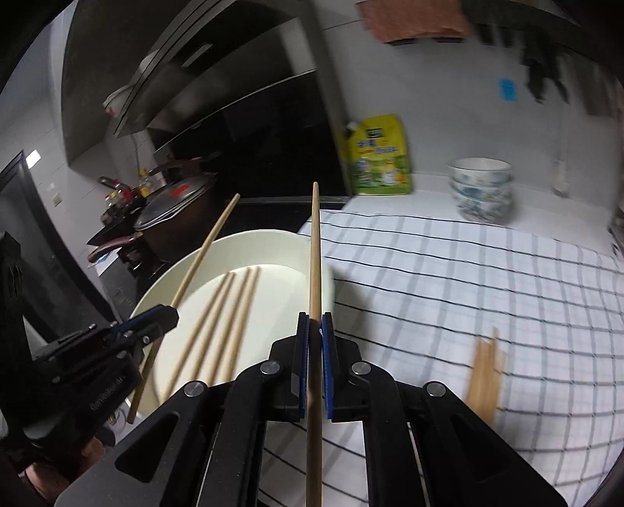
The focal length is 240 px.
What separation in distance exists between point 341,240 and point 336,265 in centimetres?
6.1

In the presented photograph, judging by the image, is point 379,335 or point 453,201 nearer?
point 379,335

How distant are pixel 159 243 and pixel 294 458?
39.2cm

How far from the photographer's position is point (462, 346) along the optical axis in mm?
208

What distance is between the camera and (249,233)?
13.47 inches

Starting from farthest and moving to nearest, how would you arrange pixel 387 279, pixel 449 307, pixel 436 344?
pixel 387 279 > pixel 449 307 > pixel 436 344

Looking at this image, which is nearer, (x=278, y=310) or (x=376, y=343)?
(x=376, y=343)

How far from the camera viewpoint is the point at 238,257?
0.365 metres

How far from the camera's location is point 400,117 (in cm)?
39.7

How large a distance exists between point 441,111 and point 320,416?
50.5cm

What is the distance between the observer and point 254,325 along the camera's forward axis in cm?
27.8

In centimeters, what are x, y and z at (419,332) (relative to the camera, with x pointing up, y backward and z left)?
(-7.3, -23.9, -11.7)

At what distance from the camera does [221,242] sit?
35.3 cm

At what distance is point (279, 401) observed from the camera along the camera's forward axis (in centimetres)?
6.7

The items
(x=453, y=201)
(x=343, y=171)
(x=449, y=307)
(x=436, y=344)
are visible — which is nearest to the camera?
(x=436, y=344)

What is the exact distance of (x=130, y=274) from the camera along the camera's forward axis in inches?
23.08

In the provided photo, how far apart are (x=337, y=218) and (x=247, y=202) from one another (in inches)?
14.23

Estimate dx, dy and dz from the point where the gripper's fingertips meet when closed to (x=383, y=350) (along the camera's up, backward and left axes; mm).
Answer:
(-53, -106, -73)

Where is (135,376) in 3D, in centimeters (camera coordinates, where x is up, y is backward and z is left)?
(-5.8, -9.0, 9.3)

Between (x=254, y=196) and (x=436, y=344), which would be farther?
(x=254, y=196)

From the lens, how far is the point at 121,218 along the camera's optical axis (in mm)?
480

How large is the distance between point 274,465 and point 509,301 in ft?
1.040

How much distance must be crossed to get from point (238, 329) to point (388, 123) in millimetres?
469

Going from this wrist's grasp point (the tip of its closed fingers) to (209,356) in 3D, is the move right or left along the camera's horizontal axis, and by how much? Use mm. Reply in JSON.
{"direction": "left", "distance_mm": 126}

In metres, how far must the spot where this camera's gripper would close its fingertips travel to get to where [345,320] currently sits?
0.157

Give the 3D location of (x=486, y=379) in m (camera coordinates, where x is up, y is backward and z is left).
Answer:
(-0.110, -0.169, -0.169)

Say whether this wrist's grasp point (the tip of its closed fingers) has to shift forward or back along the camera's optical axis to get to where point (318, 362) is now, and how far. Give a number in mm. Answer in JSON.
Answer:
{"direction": "back", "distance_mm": 19}
